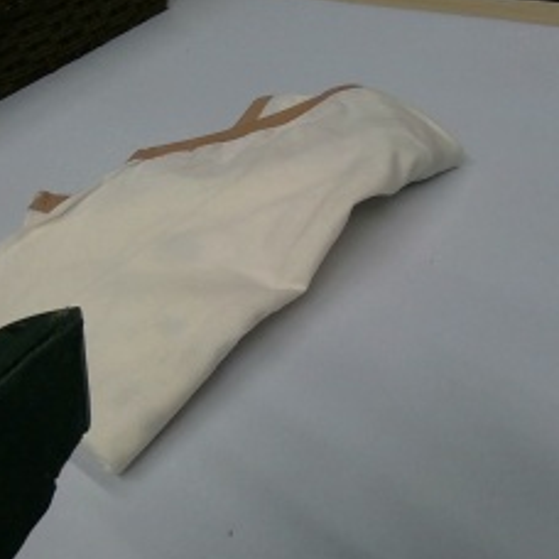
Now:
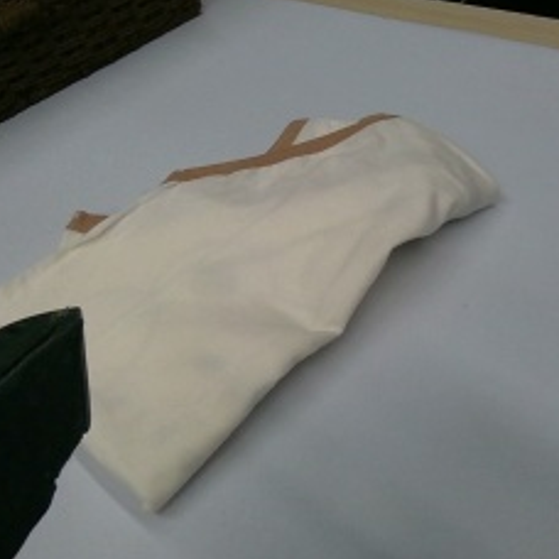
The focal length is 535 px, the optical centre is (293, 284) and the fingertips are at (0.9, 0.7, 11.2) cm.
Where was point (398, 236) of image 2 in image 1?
[360, 194]
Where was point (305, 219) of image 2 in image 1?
[268, 186]
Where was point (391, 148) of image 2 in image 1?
[353, 115]
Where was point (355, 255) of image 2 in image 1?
[318, 216]
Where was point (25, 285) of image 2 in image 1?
out of view
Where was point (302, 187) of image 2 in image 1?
[266, 157]
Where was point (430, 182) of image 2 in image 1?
[391, 142]
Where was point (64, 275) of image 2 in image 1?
[27, 253]
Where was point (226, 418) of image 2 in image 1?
[189, 377]
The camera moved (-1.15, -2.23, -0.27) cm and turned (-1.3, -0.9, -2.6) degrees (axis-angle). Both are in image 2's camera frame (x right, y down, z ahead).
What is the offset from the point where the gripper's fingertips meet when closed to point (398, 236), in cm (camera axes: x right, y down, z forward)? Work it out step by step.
In image 1: (360, 194)
Lens distortion: small
Corrected for the turn = (360, 194) rotated by (1.3, 0.9, 2.6) degrees = (373, 185)
Parallax in y = 185 - 236 = -51 px
Pixels from centre = 185 - 284 = -99 px
Depth = (focal length · move down - pixels from centre · move ahead) / parallax = (535 · (-2.23) - (-99) · (-0.27)) / (-51) = (-1193.05 - 26.73) / (-51) = -1219.78 / (-51) = 23.9 cm
Right of the camera = (x - centre x) · depth / focal length = (398 - 293) · 23.9 / 535 = 4.7 cm
Down from the camera = (y - centre y) · depth / focal length = (236 - 284) · 23.9 / 535 = -2.1 cm
From the fingertips = (right, down, depth) - fingertips = (4.7, -2.1, 23.9) - (0.9, 0.7, 11.2) = (3.8, -2.8, 12.7) cm
Between the fingers? no
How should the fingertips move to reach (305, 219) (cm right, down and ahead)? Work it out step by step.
In image 1: (268, 186)
Lens distortion: small
Corrected for the turn = (268, 186) rotated by (1.3, 0.9, 2.6) degrees = (281, 173)
Parallax in y = 173 - 219 = -46 px
Pixels from centre = 173 - 284 = -111 px
Depth = (focal length · move down - pixels from centre · move ahead) / parallax = (535 · (-2.23) - (-111) · (-0.27)) / (-46) = (-1193.05 - 29.97) / (-46) = -1223.02 / (-46) = 26.6 cm
Right of the camera = (x - centre x) · depth / focal length = (305 - 293) · 26.6 / 535 = 0.6 cm
Down from the camera = (y - centre y) · depth / focal length = (219 - 284) · 26.6 / 535 = -3.2 cm
From the fingertips = (right, down, depth) - fingertips = (0.6, -3.2, 26.6) - (0.9, 0.7, 11.2) = (-0.3, -3.9, 15.4) cm
Between the fingers? no
